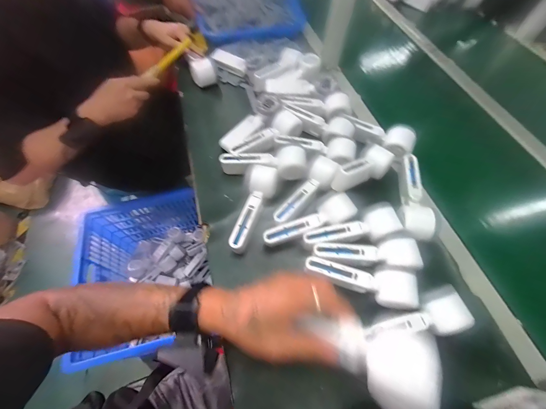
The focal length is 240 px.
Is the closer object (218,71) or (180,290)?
(180,290)

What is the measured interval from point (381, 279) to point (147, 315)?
321 millimetres

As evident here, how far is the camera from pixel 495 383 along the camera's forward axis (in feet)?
1.093

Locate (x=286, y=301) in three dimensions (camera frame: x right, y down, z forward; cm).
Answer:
(1.5, 10.3, 25.5)

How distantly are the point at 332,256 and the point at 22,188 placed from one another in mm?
1343

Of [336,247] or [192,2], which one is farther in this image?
[192,2]

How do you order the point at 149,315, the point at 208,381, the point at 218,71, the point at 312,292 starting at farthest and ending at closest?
the point at 218,71 > the point at 208,381 > the point at 149,315 > the point at 312,292

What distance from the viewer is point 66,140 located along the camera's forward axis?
0.458 metres

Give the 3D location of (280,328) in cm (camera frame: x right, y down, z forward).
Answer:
(0.8, 12.9, 25.3)

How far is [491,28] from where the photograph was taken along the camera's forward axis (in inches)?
33.90

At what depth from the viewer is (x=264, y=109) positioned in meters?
0.531

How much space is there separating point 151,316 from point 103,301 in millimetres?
67

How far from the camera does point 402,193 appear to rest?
45.0 centimetres

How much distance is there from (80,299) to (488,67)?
52.87 inches

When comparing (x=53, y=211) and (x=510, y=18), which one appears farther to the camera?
(x=53, y=211)

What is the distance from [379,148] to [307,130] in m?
0.155

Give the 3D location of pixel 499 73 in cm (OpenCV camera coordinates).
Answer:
(80.9, -46.9, 86.5)

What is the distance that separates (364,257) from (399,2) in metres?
1.040

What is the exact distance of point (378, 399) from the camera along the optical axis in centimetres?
22.0

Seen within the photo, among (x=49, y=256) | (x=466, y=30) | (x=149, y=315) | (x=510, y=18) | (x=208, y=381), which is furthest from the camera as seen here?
(x=49, y=256)

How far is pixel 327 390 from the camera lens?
1.081 feet

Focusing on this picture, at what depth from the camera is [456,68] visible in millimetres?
717

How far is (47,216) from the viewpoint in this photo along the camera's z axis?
1110mm
